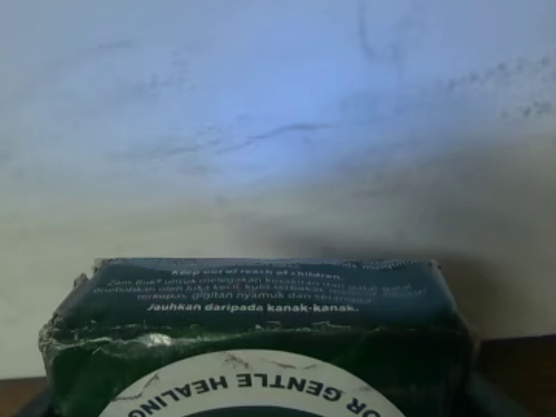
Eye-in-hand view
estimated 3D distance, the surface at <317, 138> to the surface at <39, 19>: 88 mm
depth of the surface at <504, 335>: 232 mm
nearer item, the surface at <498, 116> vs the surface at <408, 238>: the surface at <498, 116>
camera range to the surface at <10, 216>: 193 mm
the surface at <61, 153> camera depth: 171 mm
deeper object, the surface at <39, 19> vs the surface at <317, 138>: the surface at <317, 138>
